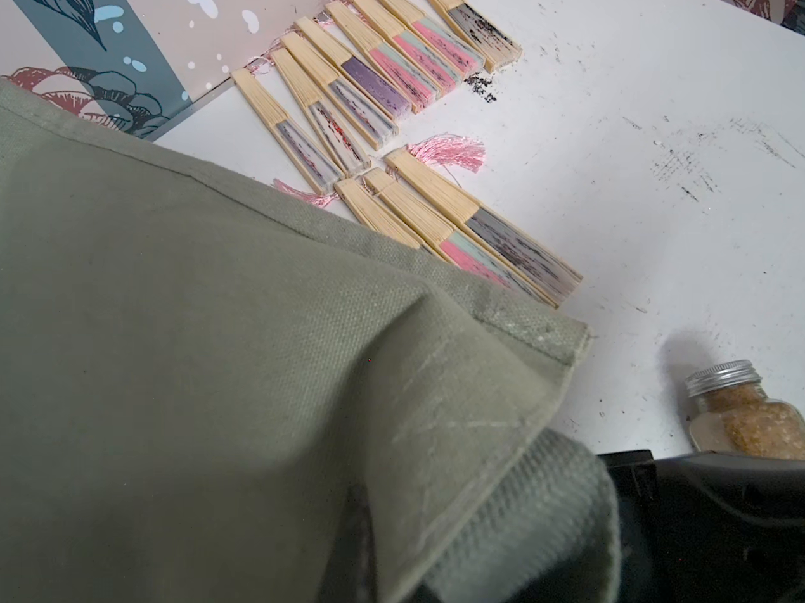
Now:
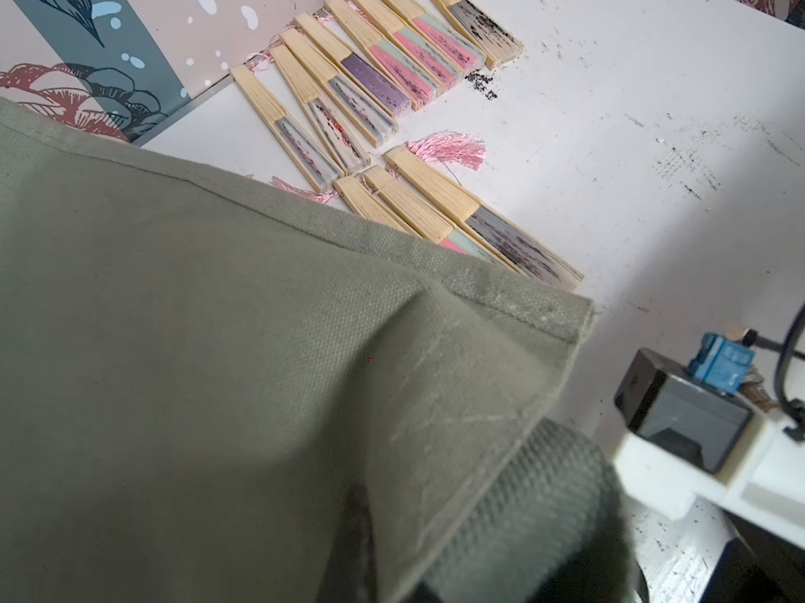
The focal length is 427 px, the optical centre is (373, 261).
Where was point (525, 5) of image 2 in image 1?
[524, 9]
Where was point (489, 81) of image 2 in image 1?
[488, 84]
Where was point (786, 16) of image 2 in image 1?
[781, 20]
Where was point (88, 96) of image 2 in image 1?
[90, 99]
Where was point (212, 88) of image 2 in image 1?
[213, 91]
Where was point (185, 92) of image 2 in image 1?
[186, 95]
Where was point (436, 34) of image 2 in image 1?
[435, 38]
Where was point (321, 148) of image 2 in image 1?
[321, 150]
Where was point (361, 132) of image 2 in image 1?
[361, 135]
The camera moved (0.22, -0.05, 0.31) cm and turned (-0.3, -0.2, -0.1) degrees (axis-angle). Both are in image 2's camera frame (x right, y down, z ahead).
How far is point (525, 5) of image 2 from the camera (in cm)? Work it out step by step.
Match in image 1: (524, 9)
Lens distortion: small, but non-square pixels can throw off triangulation
Estimated depth ≈ 52.1 cm
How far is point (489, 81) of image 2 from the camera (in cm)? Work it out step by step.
Match in image 1: (488, 84)
Lens distortion: small, but non-square pixels can throw off triangulation
Estimated depth ≈ 47.2 cm
